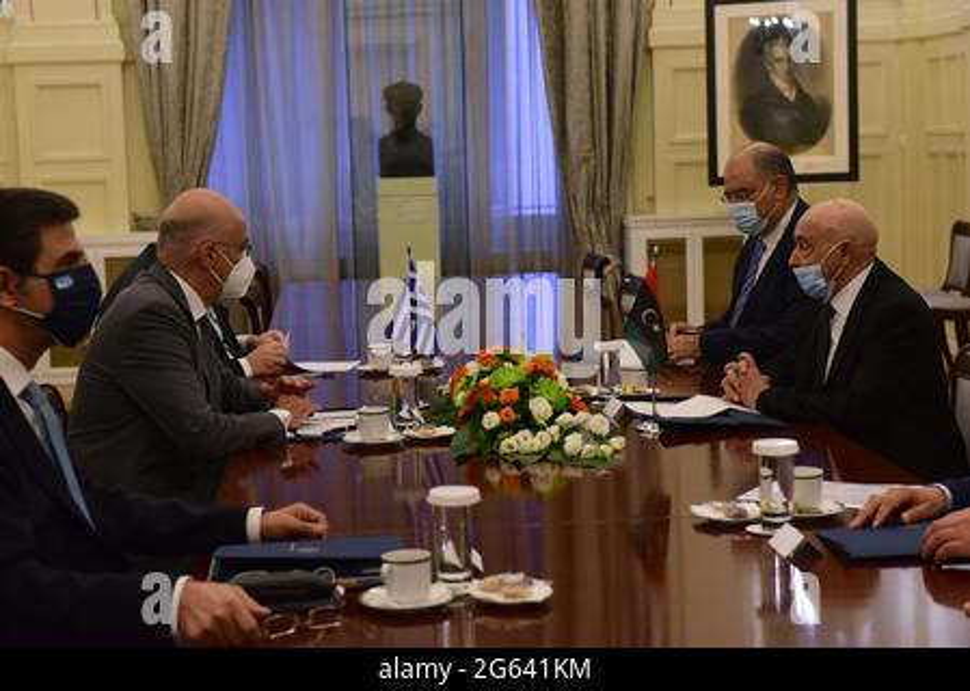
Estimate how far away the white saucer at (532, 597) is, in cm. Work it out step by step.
Endpoints: (468, 595), (553, 589)
Real span ≈ 14.0 cm
Apparent span = sqrt((553 - 468)^2 + (595 - 589)^2) = 85 px
Focal length ≈ 1560 px
Distance from the camera = focal length * real span / apparent span = 1560 * 14.0 / 85 = 256.9 cm
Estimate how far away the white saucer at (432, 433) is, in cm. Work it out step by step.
Endpoints: (402, 433), (455, 429)
Real span ≈ 14.1 cm
Apparent span = sqrt((455 - 402)^2 + (433 - 429)^2) = 53 px
Distance from the camera = focal length * real span / apparent span = 1560 * 14.1 / 53 = 415.0 cm
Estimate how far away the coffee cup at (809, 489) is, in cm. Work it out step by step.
Endpoints: (809, 465), (806, 513)
Real span ≈ 9.7 cm
Apparent span = sqrt((809 - 806)^2 + (513 - 465)^2) = 48 px
Distance from the camera = focal length * real span / apparent span = 1560 * 9.7 / 48 = 315.2 cm
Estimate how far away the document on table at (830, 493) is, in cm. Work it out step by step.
Endpoints: (736, 497), (892, 484)
Real span ≈ 33.5 cm
Apparent span = sqrt((892 - 736)^2 + (497 - 484)^2) = 157 px
Distance from the camera = focal length * real span / apparent span = 1560 * 33.5 / 157 = 332.9 cm
